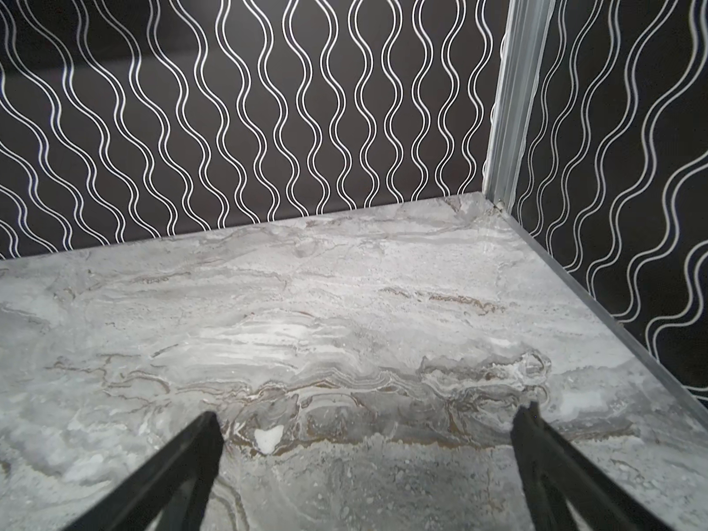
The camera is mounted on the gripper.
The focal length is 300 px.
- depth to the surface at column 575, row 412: 204 mm
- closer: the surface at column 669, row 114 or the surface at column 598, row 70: the surface at column 669, row 114
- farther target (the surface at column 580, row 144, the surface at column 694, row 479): the surface at column 580, row 144
